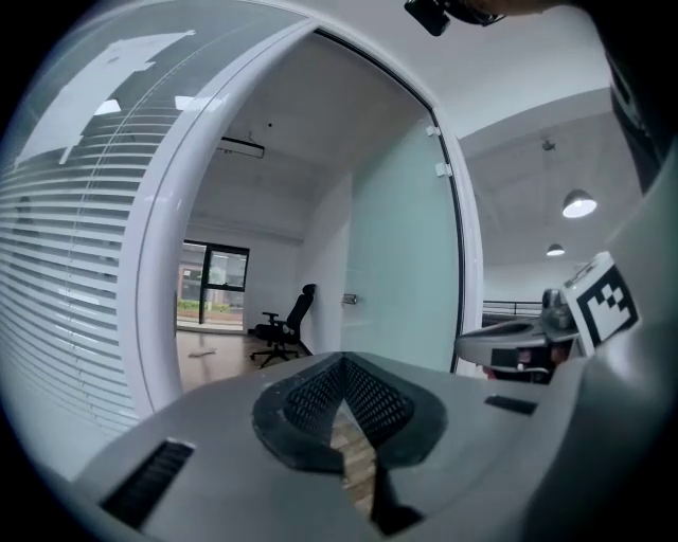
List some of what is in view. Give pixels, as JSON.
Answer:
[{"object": "ceiling lamps", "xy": [578, 204]}]

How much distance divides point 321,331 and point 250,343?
5.121ft

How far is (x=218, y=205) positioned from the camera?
260.3 cm

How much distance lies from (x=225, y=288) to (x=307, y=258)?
2.013 meters

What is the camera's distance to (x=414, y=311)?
799mm

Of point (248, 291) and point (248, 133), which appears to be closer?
point (248, 133)

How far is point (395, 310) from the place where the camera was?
3.013ft

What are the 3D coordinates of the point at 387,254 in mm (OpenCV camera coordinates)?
(311, -114, 1038)

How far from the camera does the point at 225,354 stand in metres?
1.896

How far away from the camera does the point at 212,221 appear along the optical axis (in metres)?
2.540

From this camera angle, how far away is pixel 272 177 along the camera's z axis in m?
3.000

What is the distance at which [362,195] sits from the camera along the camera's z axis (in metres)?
1.394

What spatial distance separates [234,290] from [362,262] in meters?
3.120

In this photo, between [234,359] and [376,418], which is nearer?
[376,418]

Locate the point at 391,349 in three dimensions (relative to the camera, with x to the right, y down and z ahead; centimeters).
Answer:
(31.1, 47.9, 89.7)

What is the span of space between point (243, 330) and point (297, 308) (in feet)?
5.345

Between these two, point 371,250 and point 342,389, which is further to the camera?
point 371,250

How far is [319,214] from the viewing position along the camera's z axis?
99.72 inches
